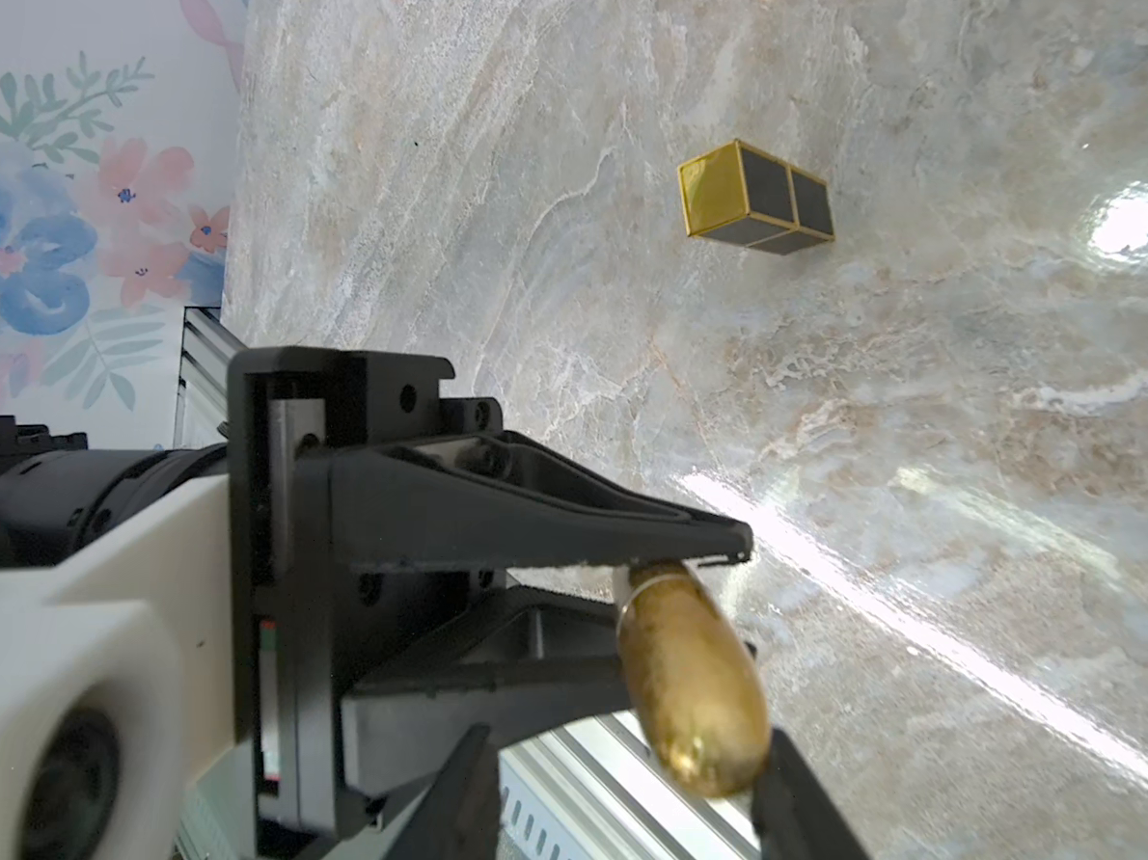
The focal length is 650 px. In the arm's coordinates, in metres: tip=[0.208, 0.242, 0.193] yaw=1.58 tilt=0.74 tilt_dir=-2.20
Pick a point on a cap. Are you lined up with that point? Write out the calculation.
Cap: at (691, 682)
Where the gripper would land if lowered vertically: (928, 518)
Offset right in the image: about 0.008 m (measured parallel to the ground, though from here the point appears left of the landing spot)
Offset up in the image: about 0.012 m (measured parallel to the ground, though from here the point appears below the landing spot)
Image right, in the arm's axes = (cos(yaw), sin(yaw)) = (cos(1.58), sin(1.58)) = (-0.009, 1.000)
Image up, in the arm's axes = (-sin(yaw), cos(yaw)) = (-1.000, -0.009)
Move = offset right * image right + offset up * image up = 0.008 * (-0.009, 1.000) + 0.012 * (-1.000, -0.009) = (-0.012, 0.008) m
New position = tip + move = (0.208, 0.242) + (-0.012, 0.008) = (0.196, 0.250) m
Distance to move = sqrt((-0.012)^2 + 0.008^2) = 0.014 m
Lined up (within 0.02 m)? 0.014 < 0.02, so yes
